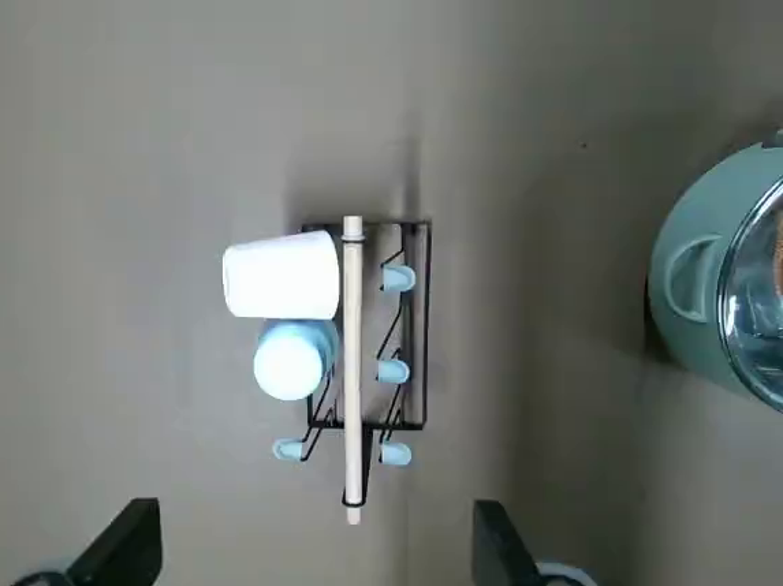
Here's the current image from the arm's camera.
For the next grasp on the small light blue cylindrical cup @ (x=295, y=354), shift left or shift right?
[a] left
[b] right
[a] left
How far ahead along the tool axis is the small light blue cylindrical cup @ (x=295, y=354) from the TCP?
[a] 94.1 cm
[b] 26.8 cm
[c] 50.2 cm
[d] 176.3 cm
[b] 26.8 cm
